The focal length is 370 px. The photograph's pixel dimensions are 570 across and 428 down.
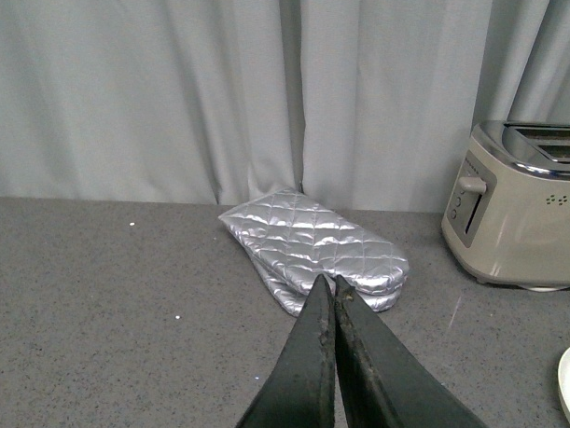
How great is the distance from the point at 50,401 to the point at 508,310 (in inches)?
20.78

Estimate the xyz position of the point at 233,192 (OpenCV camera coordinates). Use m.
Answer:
(-0.091, -0.038, 0.665)

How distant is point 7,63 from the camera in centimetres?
54.7

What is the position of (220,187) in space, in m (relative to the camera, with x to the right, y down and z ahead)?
(-0.114, -0.046, 0.661)

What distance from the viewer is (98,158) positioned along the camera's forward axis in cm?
62.6

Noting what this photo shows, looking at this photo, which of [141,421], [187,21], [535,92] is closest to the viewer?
[141,421]

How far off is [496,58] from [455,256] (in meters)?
0.292

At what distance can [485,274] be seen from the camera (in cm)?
49.4

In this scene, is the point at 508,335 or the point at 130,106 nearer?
the point at 508,335

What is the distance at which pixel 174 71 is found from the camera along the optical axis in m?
0.547

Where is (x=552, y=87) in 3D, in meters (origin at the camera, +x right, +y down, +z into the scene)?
(0.406, -0.192, 0.557)

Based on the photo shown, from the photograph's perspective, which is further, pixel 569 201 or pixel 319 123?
pixel 319 123

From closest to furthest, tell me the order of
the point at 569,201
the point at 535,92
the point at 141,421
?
1. the point at 141,421
2. the point at 569,201
3. the point at 535,92

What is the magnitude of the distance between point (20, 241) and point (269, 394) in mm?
638

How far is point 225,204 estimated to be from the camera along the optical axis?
0.673 metres

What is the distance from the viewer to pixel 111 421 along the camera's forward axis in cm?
34.0

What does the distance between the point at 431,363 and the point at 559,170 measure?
0.830 ft

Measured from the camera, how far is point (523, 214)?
0.435 metres

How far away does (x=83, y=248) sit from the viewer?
21.69 inches

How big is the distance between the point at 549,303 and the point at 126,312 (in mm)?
543

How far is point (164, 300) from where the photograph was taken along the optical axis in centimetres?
46.8

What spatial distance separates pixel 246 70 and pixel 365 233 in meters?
0.286

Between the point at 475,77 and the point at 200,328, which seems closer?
the point at 200,328
